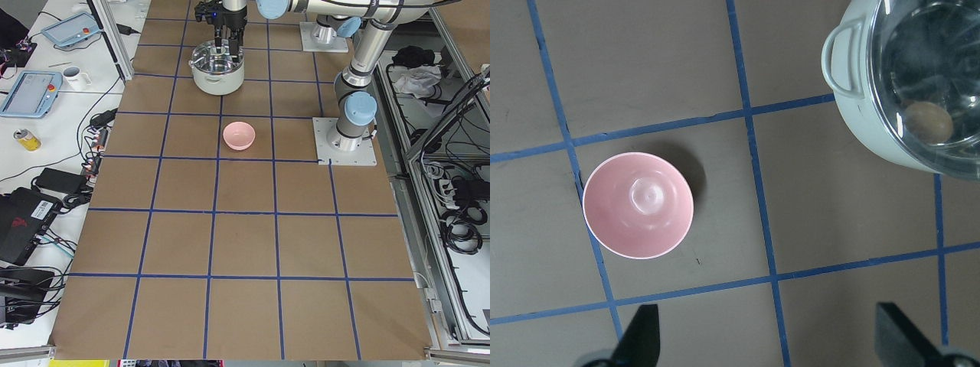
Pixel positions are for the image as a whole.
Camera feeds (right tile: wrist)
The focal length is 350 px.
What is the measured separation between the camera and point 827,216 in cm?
48.8

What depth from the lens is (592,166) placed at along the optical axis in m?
0.473

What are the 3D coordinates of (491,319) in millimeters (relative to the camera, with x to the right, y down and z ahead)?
(-365, 203, 521)

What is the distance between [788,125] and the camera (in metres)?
0.461

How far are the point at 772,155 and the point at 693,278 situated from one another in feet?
0.686

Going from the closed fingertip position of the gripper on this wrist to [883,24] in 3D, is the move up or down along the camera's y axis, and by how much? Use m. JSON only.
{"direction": "up", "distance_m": 0.207}

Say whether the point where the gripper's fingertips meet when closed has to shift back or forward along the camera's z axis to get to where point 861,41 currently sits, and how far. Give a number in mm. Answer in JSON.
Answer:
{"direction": "forward", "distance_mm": 181}

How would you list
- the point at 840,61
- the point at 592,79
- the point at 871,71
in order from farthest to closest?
the point at 592,79, the point at 840,61, the point at 871,71

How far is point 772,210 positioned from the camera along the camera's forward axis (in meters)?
0.486

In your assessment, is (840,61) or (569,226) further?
(569,226)

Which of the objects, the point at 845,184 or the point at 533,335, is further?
the point at 533,335

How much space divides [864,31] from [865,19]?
11mm

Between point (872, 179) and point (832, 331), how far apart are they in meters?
0.236

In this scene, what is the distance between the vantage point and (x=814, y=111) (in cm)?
45.8

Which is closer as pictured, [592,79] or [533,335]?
[592,79]

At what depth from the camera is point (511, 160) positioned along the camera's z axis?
47.1cm

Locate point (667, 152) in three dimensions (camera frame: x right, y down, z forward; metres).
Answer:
(-0.093, -0.040, 0.469)

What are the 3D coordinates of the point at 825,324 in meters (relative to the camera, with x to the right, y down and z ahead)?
(0.128, 0.210, 0.522)

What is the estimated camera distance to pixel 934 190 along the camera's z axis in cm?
47.9

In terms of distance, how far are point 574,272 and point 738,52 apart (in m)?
0.379

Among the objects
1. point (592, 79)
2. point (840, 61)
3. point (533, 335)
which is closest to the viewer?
point (840, 61)

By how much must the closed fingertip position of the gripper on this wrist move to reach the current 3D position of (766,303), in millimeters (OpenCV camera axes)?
(30, 117, 355)

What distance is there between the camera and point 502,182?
0.478 metres

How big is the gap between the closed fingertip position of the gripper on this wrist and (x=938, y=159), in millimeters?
282

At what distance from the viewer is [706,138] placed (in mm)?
465

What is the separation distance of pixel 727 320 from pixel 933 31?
0.460m

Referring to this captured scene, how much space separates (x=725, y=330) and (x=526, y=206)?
0.333 m
